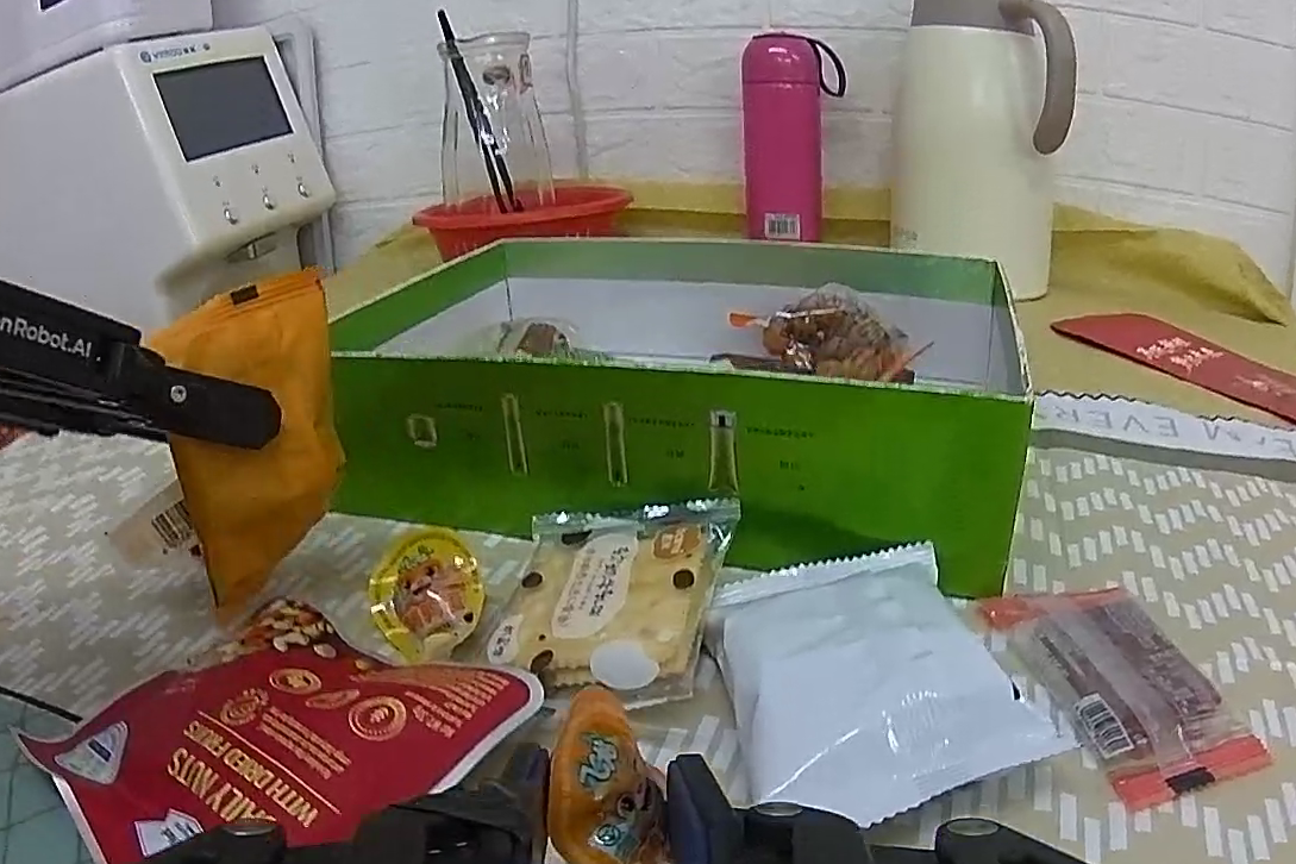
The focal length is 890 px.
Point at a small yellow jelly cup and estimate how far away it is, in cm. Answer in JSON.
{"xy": [427, 599], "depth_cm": 26.3}
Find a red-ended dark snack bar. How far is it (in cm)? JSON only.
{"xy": [1133, 694], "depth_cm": 21.2}
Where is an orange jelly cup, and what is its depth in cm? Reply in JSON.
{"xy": [609, 789], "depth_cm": 13.3}
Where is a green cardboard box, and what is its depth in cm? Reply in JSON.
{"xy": [681, 444], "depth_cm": 28.0}
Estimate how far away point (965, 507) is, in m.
0.255
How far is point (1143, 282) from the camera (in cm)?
62.5
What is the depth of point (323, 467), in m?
0.258
